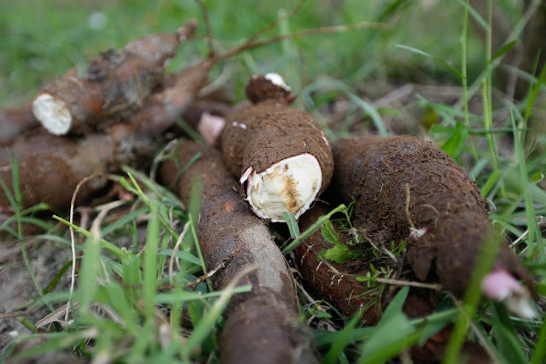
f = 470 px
Looking through the camera, the cassava root located at (422, 211) is about 29.3 centimeters away.
The small twig located at (294, 35) is at a depth of 53.2 centimeters.
The green grass blade located at (151, 262) lies at roughly 26.0 centimeters from the camera.
As far as I can tell, the white cassava flesh located at (283, 187) is 32.7 centimeters from the camera.
The range from the camera to the spot at (120, 85) is 47.4 centimeters.
The segment joining the white cassava flesh located at (283, 187) and the cassava root located at (422, 211) has a length of 9.4 centimeters.
The spot at (129, 158) has a depth from the camera of 47.3 centimeters.
